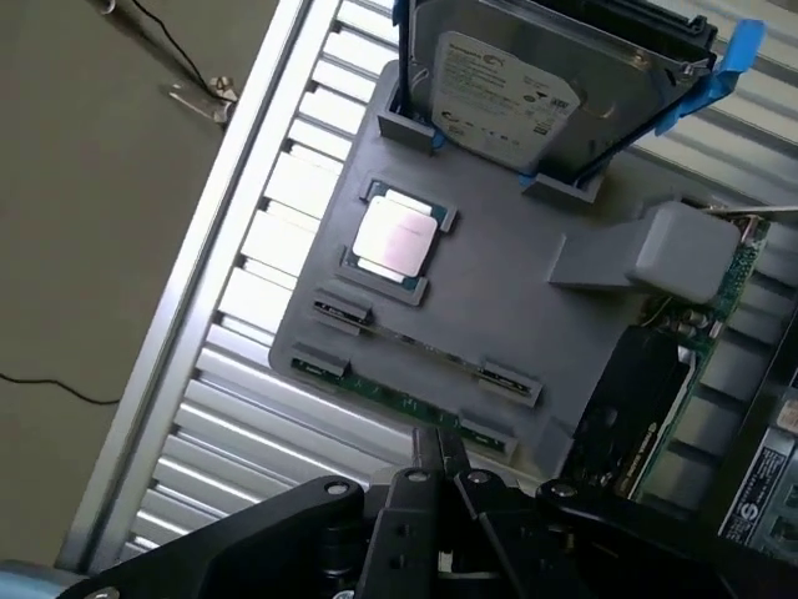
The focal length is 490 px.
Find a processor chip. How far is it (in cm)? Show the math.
Pixel: (394, 237)
Opposite edges: (361, 223), (428, 250)
Apparent size = sqrt((428 - 361)^2 + (250 - 223)^2) = 72 px
Real size ≈ 4.3 cm
Distance = focal length * real size / apparent size = 490 * 4.3 / 72 = 29.3 cm
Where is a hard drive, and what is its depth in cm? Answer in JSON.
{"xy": [544, 86], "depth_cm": 18.9}
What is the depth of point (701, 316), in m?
0.235
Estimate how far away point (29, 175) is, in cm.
123.4
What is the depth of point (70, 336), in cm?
124.2
